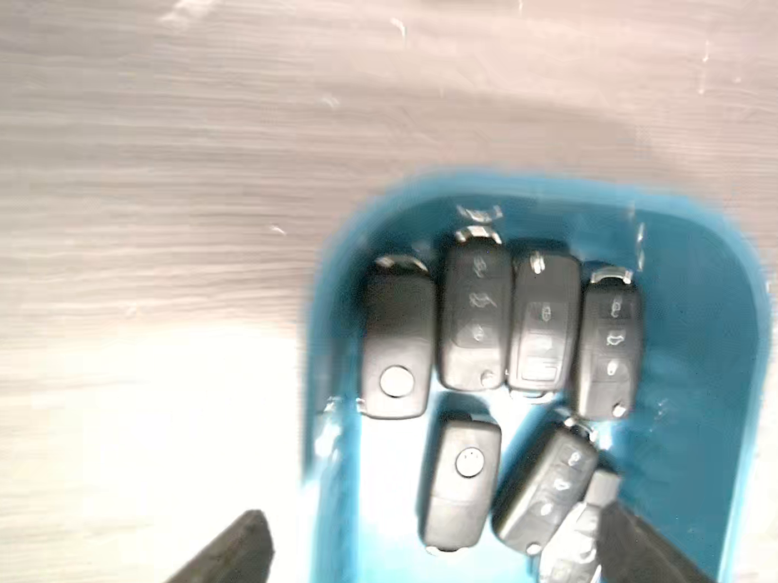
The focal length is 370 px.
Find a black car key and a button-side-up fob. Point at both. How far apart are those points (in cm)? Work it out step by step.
Black car key: at (459, 491), depth ≈ 17.3 cm
Button-side-up fob: at (478, 281), depth ≈ 15.8 cm
Difference across the image ≈ 9.0 cm
Depth difference = 17.3 - 15.8 = 1.5 cm
Distance = √(difference across the image² + depth difference²) = √(9.0² + 1.5²) = 9.1 cm
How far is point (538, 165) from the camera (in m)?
0.18
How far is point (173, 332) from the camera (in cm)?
16.5
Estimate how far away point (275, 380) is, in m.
0.17
